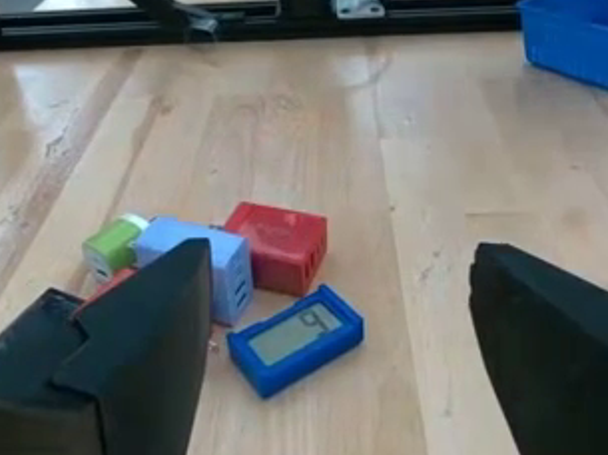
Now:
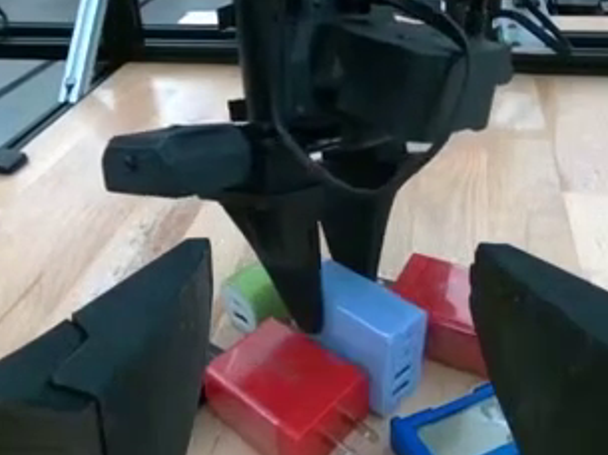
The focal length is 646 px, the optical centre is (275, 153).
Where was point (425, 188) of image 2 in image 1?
[264, 146]
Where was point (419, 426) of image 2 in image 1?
[250, 336]
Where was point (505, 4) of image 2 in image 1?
out of view
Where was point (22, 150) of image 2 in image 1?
out of view
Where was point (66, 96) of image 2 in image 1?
out of view
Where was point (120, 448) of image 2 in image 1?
on the gripper
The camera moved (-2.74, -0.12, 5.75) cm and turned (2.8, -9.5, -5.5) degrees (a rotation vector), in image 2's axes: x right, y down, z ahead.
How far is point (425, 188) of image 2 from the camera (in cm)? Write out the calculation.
In image 1: (264, 146)
Lens distortion: small
With the camera's turn undone = (264, 146) rotated by (-2.8, 9.5, 5.5) degrees = (371, 182)
Parallax in x = 371 - 425 = -54 px
Pixels from centre = 371 - 275 = 96 px
Depth = (focal length * move right - pixels from centre * move ahead) / parallax = (646 * (-2.74) - 96 * 5.75) / (-54) = (-1770.04 - 552) / (-54) = -2322.04 / (-54) = 43.0 cm
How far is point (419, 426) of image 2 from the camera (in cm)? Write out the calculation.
In image 1: (250, 336)
Lens distortion: small
With the camera's turn undone = (250, 336) rotated by (-2.8, 9.5, 5.5) degrees = (338, 374)
Parallax in x = 338 - 419 = -81 px
Pixels from centre = 338 - 275 = 63 px
Depth = (focal length * move right - pixels from centre * move ahead) / parallax = (646 * (-2.74) - 63 * 5.75) / (-81) = (-1770.04 - 362.25) / (-81) = -2132.29 / (-81) = 26.3 cm
